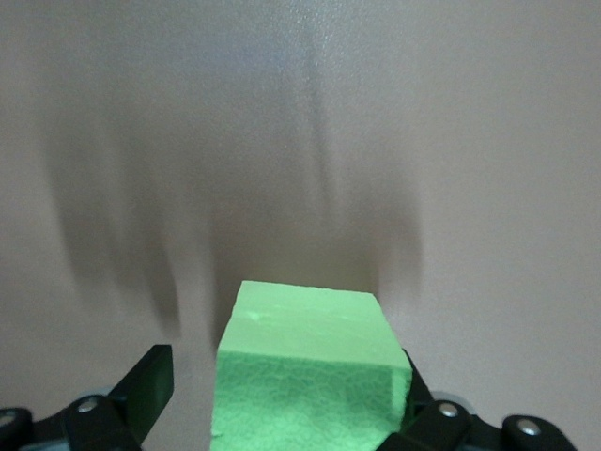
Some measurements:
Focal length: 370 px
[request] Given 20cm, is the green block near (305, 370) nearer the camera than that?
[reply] Yes
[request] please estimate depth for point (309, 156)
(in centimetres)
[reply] 15.6cm
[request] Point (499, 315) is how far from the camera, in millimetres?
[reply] 172mm
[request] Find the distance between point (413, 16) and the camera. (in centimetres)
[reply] 14.7cm
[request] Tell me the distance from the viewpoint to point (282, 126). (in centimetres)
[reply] 15.4cm
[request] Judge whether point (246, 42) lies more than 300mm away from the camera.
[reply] No
